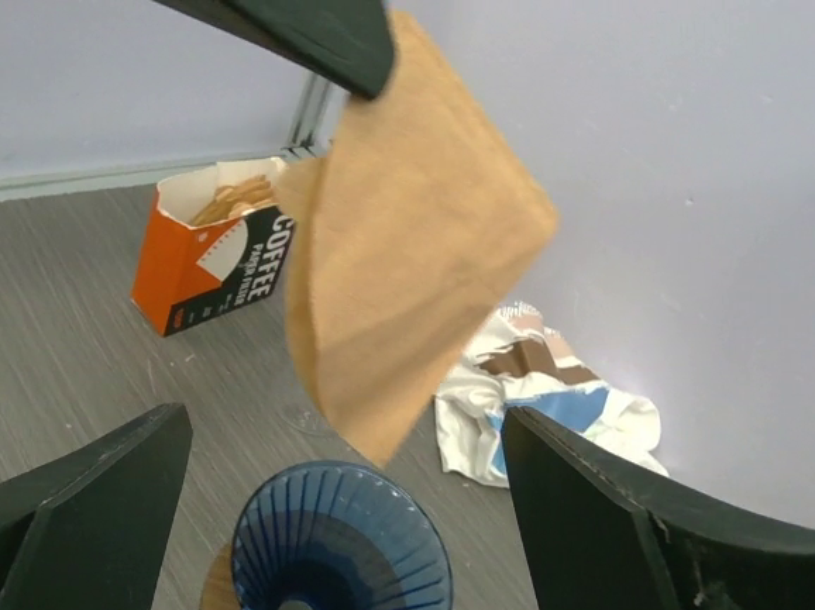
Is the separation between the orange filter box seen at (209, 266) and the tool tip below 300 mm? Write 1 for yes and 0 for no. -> 0
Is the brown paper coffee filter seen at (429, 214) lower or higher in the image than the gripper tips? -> higher
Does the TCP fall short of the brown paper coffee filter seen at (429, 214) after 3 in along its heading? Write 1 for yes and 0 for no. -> 0
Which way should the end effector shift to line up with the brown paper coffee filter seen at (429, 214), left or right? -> right
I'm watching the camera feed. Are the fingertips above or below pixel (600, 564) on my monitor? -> above
